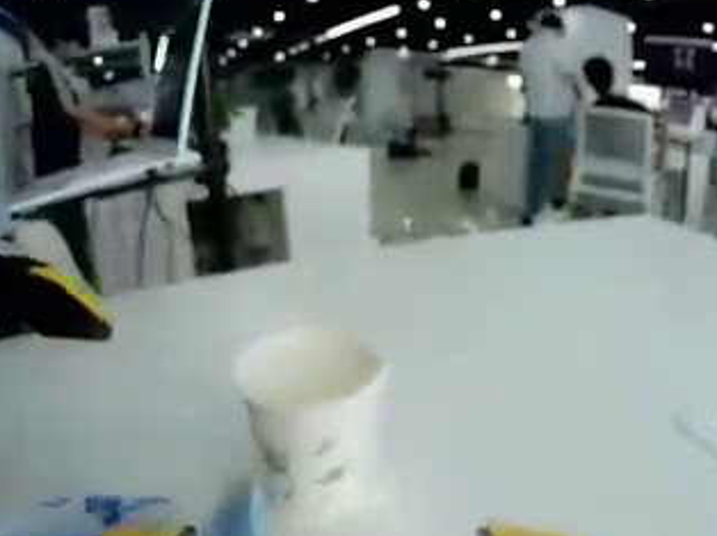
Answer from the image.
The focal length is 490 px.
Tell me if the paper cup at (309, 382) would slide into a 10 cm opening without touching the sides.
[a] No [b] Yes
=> [b]
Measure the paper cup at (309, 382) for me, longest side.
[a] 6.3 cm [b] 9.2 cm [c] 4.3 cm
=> [b]
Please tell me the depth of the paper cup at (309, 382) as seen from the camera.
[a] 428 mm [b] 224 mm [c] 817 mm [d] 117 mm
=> [b]
